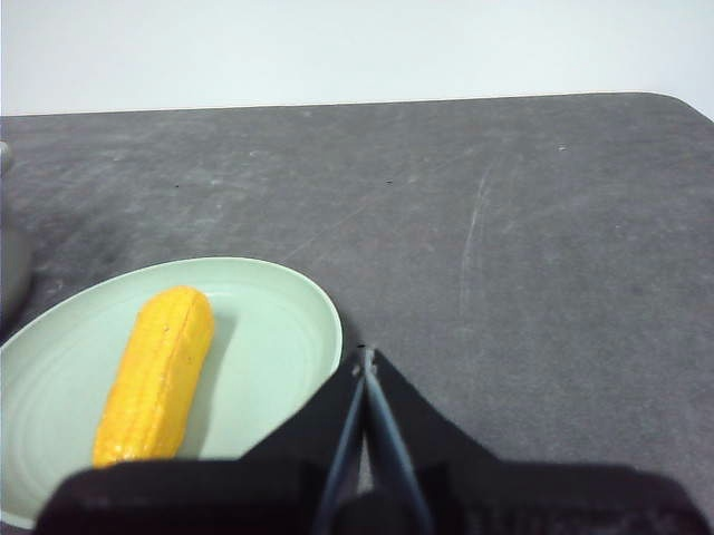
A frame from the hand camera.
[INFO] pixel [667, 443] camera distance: 9.6 inches.
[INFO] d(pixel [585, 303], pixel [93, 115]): 30.6 inches.
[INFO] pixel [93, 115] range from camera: 31.2 inches.
